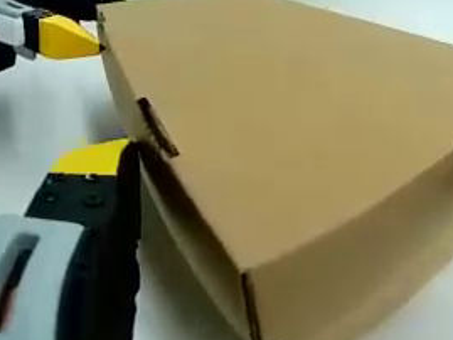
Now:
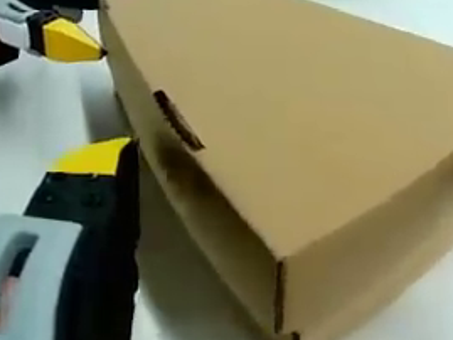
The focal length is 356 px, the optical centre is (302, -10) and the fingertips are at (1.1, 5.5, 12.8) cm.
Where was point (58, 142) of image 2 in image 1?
[54, 148]
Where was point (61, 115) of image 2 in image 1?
[55, 123]
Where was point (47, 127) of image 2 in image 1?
[42, 134]
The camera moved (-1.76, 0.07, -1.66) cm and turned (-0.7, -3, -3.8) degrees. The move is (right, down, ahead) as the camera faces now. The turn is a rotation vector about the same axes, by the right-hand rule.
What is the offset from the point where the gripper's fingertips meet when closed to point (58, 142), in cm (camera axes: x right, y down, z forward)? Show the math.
Match in image 1: (54, 148)
Lens distortion: too large to triangulate
Depth by eye ≈ 20.1 cm
Right of the camera ≈ -18.3 cm
Down from the camera ≈ 11.4 cm
Offset = (right, down, depth) - fingertips = (-18.3, 11.4, 20.1) - (1.1, 5.5, 12.8) = (-19.4, 5.9, 7.3) cm
Would the fingertips close on that exact spot? no
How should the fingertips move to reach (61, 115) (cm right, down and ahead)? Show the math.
Match in image 1: (55, 123)
Lens distortion: too large to triangulate
Depth by eye ≈ 23.7 cm
Right of the camera ≈ -20.5 cm
Down from the camera ≈ 10.7 cm
Offset = (right, down, depth) - fingertips = (-20.5, 10.7, 23.7) - (1.1, 5.5, 12.8) = (-21.6, 5.2, 10.9) cm
Would the fingertips close on that exact spot? no
